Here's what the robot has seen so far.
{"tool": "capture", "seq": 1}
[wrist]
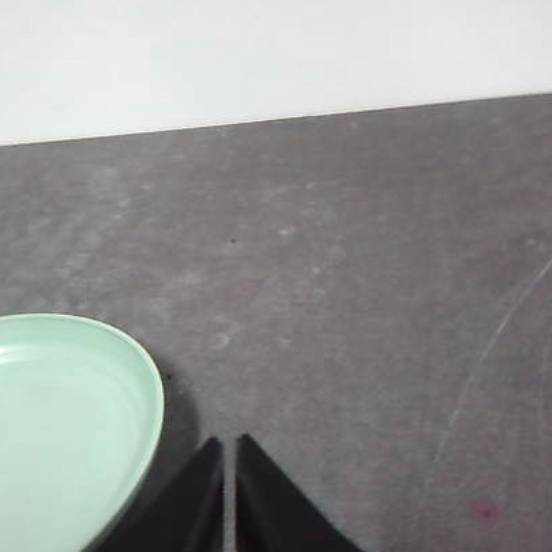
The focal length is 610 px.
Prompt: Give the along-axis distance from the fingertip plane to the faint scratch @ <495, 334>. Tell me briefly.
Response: Approx. 19.8cm.

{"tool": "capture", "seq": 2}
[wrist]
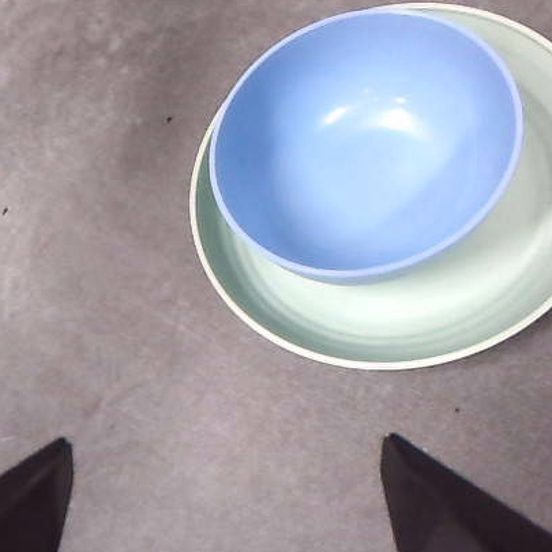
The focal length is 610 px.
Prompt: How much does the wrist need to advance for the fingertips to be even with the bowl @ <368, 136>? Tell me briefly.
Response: Roughly 24.6cm ahead of the tips.

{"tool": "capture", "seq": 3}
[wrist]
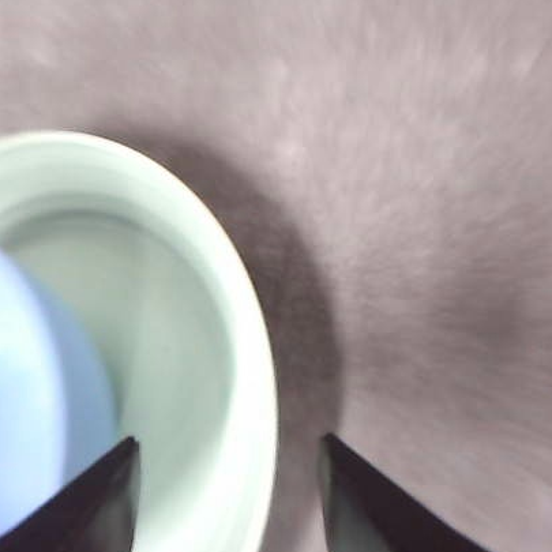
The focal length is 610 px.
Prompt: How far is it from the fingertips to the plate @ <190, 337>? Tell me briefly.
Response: Close to 8.0cm.

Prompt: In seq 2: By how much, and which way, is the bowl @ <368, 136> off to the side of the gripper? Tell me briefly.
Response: Just about 7.8cm right.

